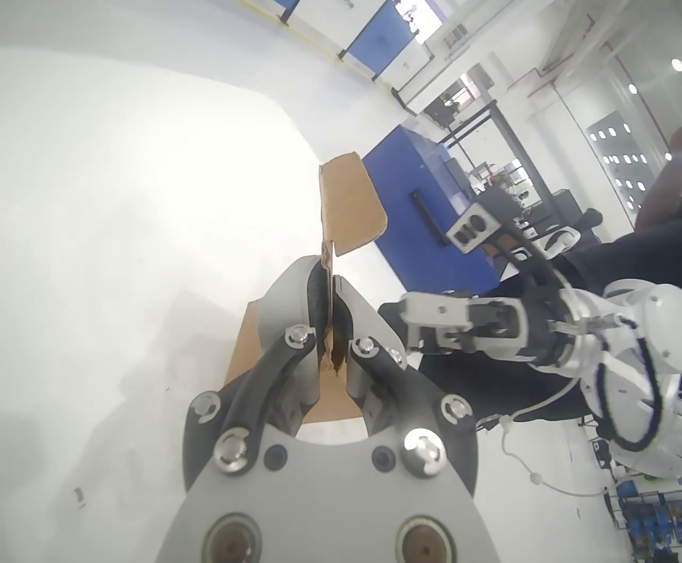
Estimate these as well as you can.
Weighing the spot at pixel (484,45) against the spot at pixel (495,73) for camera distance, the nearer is the spot at pixel (484,45).
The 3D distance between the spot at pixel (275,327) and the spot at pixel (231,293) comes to 18 cm.
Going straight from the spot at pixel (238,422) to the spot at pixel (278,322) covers 5 cm.
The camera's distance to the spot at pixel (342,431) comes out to 28 cm.
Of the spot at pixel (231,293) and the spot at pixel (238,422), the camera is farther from the spot at pixel (231,293).
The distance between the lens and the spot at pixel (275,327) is 10 cm.
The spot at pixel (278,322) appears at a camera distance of 11 cm.
